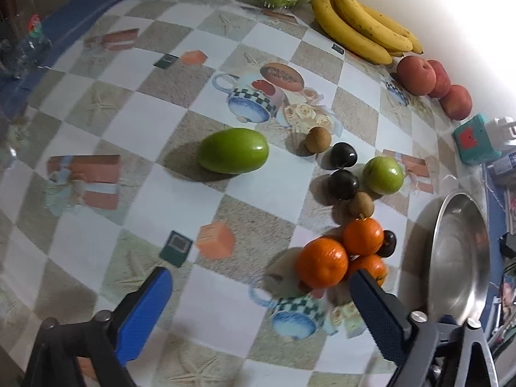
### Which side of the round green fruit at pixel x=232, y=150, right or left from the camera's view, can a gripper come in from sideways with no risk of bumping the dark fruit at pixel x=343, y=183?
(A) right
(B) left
B

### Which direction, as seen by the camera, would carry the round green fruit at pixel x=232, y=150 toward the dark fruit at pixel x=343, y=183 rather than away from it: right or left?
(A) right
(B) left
A

